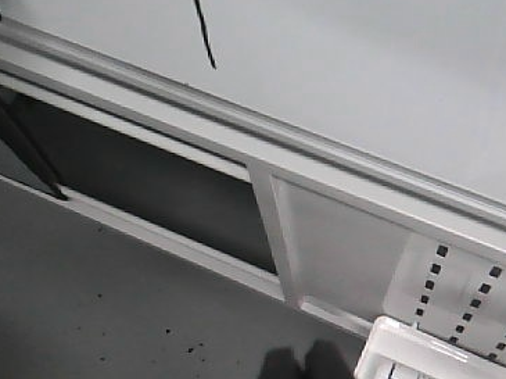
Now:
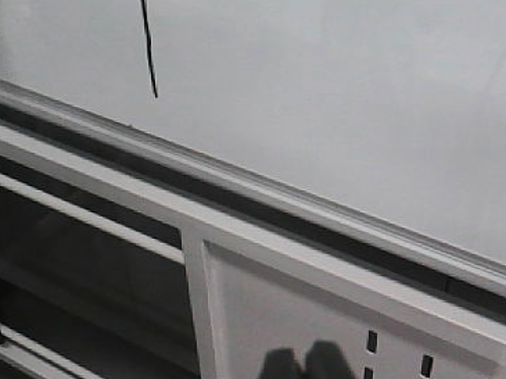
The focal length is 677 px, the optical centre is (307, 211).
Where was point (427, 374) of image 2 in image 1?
[495, 276]
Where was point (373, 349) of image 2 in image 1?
[443, 255]
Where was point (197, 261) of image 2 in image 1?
[265, 184]
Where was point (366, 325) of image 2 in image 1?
[437, 241]
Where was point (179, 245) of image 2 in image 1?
[244, 168]
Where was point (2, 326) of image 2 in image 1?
[63, 189]
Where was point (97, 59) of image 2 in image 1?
[143, 29]
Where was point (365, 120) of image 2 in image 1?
[451, 119]
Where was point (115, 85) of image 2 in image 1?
[166, 52]
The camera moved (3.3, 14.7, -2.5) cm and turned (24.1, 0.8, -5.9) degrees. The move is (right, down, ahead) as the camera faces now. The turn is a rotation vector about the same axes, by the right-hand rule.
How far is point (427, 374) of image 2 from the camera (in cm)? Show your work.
In image 1: (495, 276)
Lens distortion: small
With the camera's turn undone = (495, 276) rotated by (-24.1, -0.8, 5.9) degrees = (487, 617)
Parallax in y = 617 − 374 = 243 px
Pixels from centre = 617 − 211 = 406 px
Depth = (focal length × move down − pixels from centre × move ahead) ÷ parallax = (677 × 14.7 − 406 × (-2.5)) ÷ 243 = (9951.9 − (-1015)) ÷ 243 = 10966.9 ÷ 243 = 45.1 cm
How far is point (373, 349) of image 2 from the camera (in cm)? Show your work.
In image 1: (443, 255)
Lens distortion: small
With the camera's turn undone = (443, 255) rotated by (-24.1, -0.8, 5.9) degrees = (428, 583)
Parallax in y = 583 − 349 = 234 px
Pixels from centre = 583 − 211 = 372 px
Depth = (focal length × move down − pixels from centre × move ahead) ÷ parallax = (677 × 14.7 − 372 × (-2.5)) ÷ 234 = (9951.9 − (-930)) ÷ 234 = 10881.9 ÷ 234 = 46.5 cm
